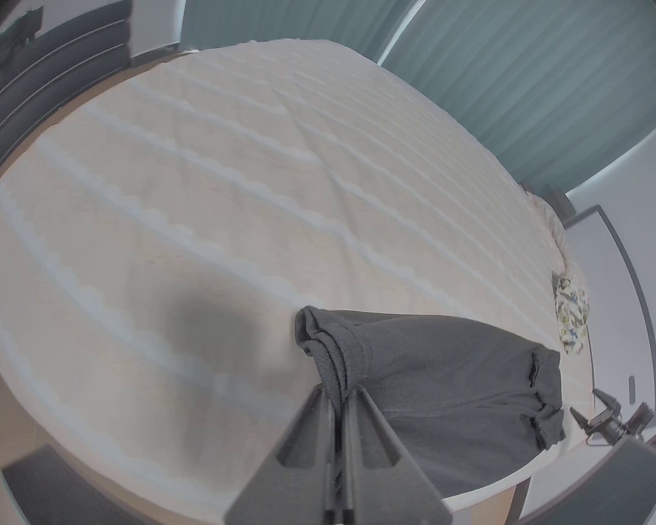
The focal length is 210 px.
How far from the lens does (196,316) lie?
0.395 feet

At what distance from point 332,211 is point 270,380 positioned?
0.159 m

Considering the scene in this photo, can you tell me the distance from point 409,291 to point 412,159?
279mm

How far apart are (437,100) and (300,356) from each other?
1.658 m

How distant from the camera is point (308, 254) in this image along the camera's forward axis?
17.5 cm

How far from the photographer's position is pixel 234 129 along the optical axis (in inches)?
8.19

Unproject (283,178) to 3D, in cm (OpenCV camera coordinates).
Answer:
(-4.4, -8.5, 20.2)

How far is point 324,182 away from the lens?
8.76 inches

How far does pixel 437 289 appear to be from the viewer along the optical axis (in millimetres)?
225

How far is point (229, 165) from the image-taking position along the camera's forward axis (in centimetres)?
18.4

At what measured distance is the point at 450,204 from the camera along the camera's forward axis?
1.111 ft

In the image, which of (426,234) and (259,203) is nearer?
(259,203)

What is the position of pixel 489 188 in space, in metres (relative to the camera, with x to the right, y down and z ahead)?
(0.502, -0.241, 0.538)

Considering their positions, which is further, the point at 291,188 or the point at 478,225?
the point at 478,225

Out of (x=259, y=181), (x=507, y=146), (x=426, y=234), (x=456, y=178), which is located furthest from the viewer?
(x=507, y=146)

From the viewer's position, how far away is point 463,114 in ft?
3.564

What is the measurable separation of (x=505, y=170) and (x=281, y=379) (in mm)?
1500

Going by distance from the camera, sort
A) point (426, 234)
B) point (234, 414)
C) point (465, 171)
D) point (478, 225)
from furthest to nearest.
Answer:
1. point (465, 171)
2. point (478, 225)
3. point (426, 234)
4. point (234, 414)

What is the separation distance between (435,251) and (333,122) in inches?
9.81

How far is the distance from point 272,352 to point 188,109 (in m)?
0.289

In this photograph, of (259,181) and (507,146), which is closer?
(259,181)

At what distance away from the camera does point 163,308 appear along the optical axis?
113mm

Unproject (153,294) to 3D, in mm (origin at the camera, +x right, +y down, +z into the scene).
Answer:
(-115, 19, 114)
